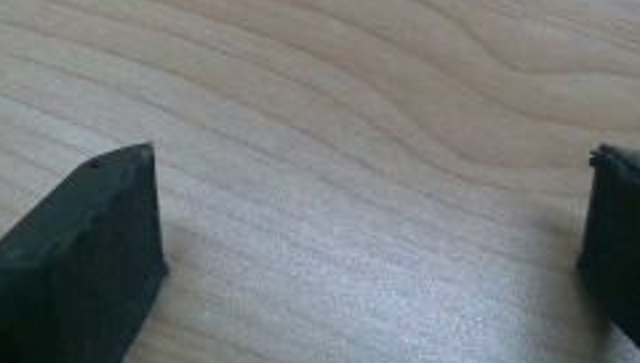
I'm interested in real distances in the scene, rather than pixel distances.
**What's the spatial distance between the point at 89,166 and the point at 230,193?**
1.3 inches

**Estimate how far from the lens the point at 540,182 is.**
4.4 inches

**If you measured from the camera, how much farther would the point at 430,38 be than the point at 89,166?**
1.7 inches

